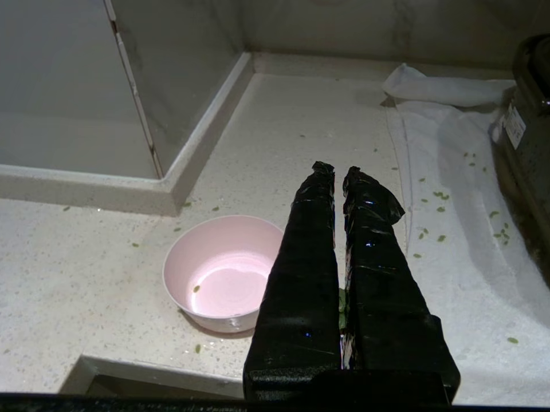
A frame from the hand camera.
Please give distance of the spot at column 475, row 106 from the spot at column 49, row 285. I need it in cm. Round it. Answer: 64 centimeters
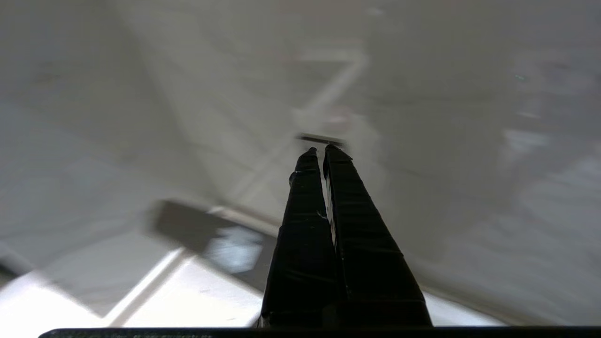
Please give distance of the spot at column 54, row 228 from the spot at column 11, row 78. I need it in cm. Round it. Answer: 27 centimeters
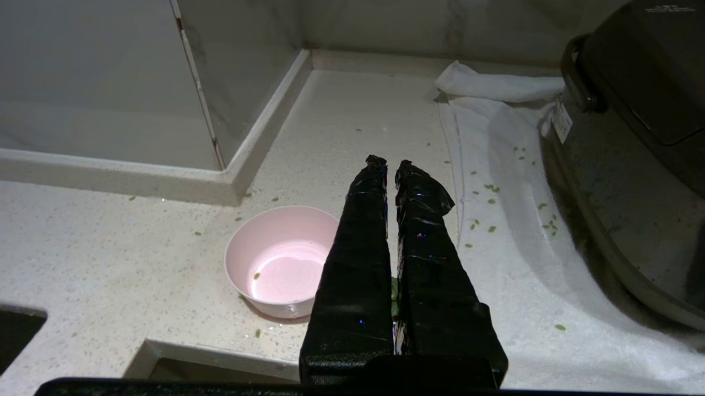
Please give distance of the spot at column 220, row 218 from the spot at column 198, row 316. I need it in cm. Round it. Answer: 12 centimeters
